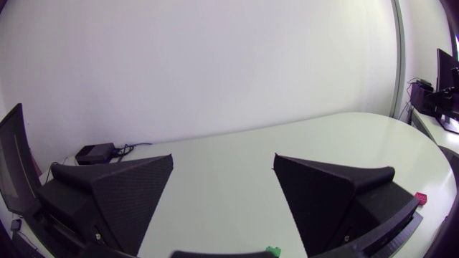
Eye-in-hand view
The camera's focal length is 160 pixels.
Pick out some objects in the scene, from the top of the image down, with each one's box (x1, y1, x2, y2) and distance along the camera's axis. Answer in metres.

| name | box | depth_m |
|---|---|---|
| black cable | [112, 143, 153, 162] | 0.670 |
| black box | [75, 143, 115, 165] | 0.591 |

